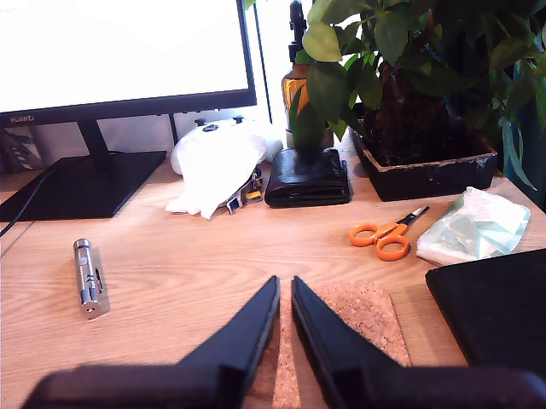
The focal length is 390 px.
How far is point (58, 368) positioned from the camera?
0.922ft

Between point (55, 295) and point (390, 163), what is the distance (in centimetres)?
35.1

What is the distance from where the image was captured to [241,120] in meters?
0.552

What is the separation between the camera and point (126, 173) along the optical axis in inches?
21.88

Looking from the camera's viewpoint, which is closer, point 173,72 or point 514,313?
point 514,313

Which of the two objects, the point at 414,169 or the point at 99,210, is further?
the point at 99,210

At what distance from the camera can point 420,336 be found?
26.5cm

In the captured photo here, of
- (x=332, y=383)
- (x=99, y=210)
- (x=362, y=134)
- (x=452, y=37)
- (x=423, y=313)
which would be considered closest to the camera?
(x=332, y=383)

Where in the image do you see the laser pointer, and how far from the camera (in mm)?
(88, 276), 344 mm

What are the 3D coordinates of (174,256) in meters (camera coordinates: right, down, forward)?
(-0.101, 0.051, 0.378)

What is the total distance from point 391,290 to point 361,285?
0.023m

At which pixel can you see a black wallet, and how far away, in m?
[307, 181], 0.423 m

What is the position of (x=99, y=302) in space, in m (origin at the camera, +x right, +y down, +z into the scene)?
(-0.148, 0.081, 0.324)

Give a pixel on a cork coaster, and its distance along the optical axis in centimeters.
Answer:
(363, 318), 27.6 centimeters

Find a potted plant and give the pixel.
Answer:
[422, 163]

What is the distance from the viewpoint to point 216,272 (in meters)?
0.352

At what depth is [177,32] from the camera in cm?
38.2

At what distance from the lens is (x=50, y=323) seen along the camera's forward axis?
32.1 centimetres

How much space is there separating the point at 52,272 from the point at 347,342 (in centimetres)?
37.8

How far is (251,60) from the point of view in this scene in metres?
0.387

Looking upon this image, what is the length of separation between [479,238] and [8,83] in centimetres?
50.0
